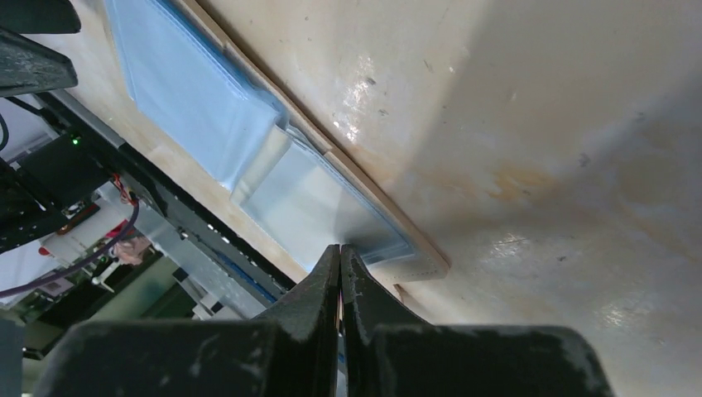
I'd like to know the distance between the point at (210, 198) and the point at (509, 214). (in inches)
8.7 inches
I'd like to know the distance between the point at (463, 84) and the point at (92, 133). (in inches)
16.0 inches
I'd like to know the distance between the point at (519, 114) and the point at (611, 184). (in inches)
0.8 inches
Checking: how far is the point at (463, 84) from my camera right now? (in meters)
Close to 0.071 meters.
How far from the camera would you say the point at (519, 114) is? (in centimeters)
6.8 centimeters from the camera.
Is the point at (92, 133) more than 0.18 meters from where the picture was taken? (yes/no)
Yes.
